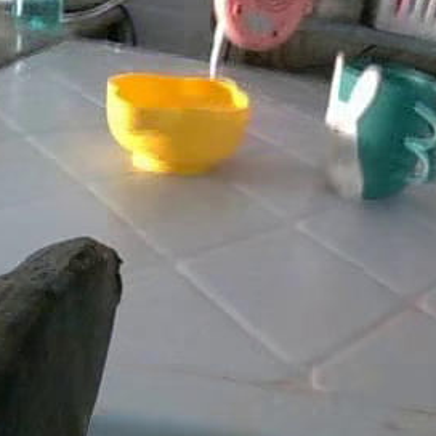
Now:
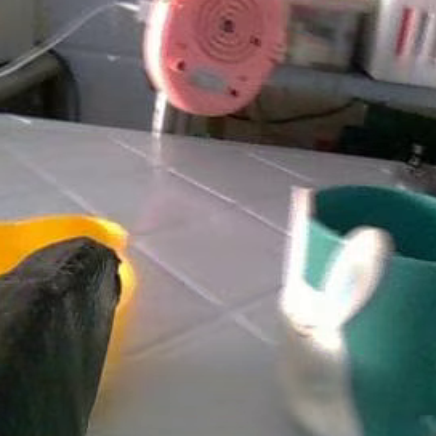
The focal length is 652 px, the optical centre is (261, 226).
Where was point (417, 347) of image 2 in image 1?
[393, 131]
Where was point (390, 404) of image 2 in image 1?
[378, 165]
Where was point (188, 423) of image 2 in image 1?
[271, 182]
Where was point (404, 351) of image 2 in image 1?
[387, 134]
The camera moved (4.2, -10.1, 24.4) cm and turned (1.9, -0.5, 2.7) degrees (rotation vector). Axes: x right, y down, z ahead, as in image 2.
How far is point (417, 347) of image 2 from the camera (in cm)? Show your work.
In image 1: (393, 131)
Lens distortion: small
Without the rotation = (393, 131) rotated by (-1.9, 0.5, -2.7) degrees = (394, 147)
Disparity in y = 147 − 347 = -200 px
Pixels from centre = 147 − 226 = -79 px
Depth = (focal length × move down − pixels from centre × move ahead) ÷ disparity = (652 × (-10.1) − (-79) × 24.4) ÷ (-200) = (-6585.2 − (-1927.6)) ÷ (-200) = -4657.6 ÷ (-200) = 23.3 cm
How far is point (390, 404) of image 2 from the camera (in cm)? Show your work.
In image 1: (378, 165)
Lens distortion: small
Without the rotation = (378, 165) rotated by (-1.9, 0.5, -2.7) degrees = (381, 181)
Disparity in y = 181 − 404 = -223 px
Pixels from centre = 181 − 226 = -45 px
Depth = (focal length × move down − pixels from centre × move ahead) ÷ disparity = (652 × (-10.1) − (-45) × 24.4) ÷ (-223) = (-6585.2 − (-1098)) ÷ (-223) = -5487.2 ÷ (-223) = 24.6 cm
